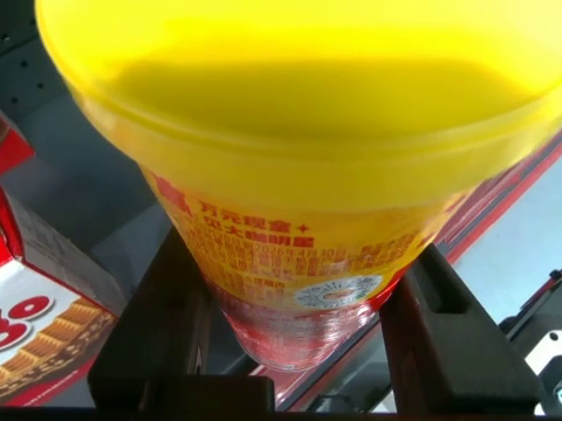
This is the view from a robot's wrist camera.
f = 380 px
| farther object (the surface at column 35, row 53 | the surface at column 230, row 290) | The surface at column 35, row 53. |
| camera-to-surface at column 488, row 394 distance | 2.5 inches. |
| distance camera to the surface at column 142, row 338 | 2.7 inches. |
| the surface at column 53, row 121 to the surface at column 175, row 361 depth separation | 10.5 inches. |
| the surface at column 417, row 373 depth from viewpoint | 3.0 inches. |
